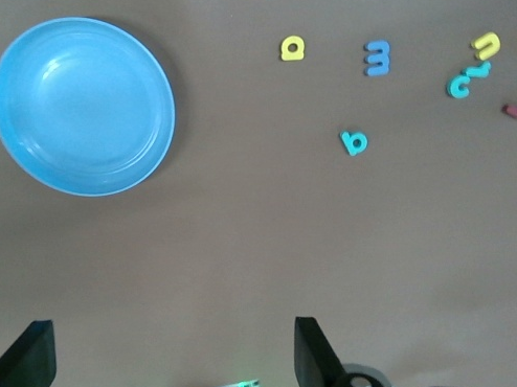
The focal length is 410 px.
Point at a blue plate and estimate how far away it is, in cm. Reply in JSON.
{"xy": [84, 111], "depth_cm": 45.9}
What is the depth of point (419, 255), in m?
0.55
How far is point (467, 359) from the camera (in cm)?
62.5
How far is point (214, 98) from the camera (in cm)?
46.1
